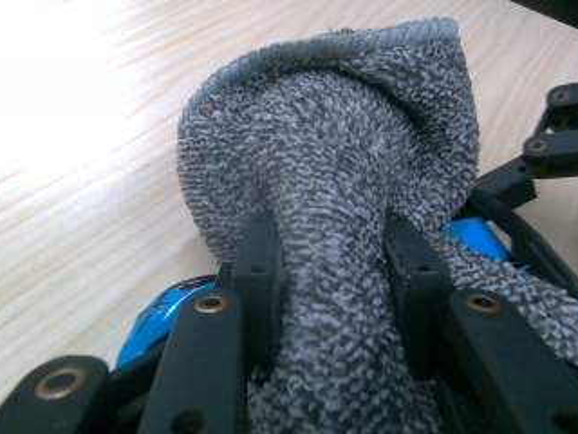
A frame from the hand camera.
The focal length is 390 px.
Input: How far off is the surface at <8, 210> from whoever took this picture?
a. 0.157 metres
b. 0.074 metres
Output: a
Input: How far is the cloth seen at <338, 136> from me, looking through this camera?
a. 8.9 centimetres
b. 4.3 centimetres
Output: a
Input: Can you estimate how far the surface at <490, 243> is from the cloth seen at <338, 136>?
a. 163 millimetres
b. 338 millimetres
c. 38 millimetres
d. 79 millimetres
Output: d
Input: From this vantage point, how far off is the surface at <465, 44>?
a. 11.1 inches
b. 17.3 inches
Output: a
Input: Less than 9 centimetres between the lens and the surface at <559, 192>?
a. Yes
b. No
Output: b
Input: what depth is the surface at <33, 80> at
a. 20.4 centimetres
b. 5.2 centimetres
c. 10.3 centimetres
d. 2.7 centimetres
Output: a
